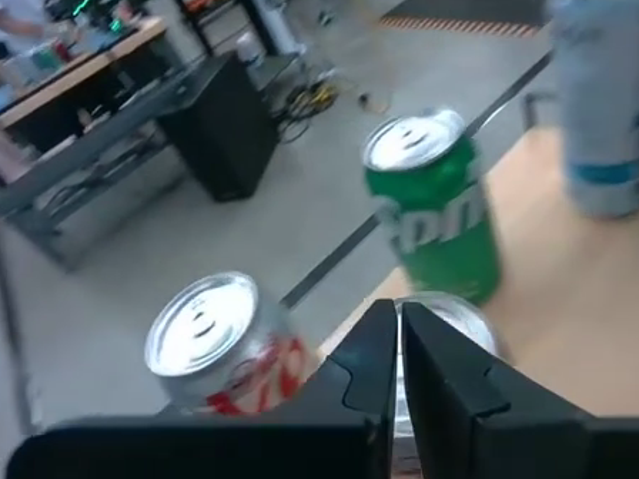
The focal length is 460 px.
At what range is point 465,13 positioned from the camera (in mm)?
2922

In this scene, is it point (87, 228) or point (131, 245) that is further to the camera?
point (87, 228)

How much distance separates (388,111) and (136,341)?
1.648 metres

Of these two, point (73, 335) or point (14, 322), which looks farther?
point (14, 322)

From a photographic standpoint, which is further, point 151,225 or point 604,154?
point 151,225

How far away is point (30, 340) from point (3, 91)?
47.23 inches

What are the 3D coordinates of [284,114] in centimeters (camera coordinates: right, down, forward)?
(-21.1, -77.5, 289.7)

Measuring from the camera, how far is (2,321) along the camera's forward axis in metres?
2.524

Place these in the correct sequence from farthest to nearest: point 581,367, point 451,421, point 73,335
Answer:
point 73,335, point 581,367, point 451,421

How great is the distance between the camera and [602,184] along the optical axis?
0.911 feet

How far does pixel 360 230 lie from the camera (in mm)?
1891

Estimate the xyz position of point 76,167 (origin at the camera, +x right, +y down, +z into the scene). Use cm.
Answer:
(-124.0, -36.9, 246.0)

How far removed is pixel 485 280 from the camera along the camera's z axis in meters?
0.278

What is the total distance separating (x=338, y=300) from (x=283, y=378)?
1.490 metres

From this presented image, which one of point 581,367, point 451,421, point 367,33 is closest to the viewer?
point 451,421

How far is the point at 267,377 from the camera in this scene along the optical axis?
0.199m

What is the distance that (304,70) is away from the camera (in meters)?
3.271

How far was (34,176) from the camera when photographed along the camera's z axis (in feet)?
7.815

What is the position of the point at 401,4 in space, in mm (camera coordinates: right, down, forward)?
(626, -1782, 3451)

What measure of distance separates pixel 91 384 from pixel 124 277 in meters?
0.594

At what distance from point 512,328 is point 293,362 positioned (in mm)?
145

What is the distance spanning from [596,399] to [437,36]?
3008 mm

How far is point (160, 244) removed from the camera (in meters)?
2.427
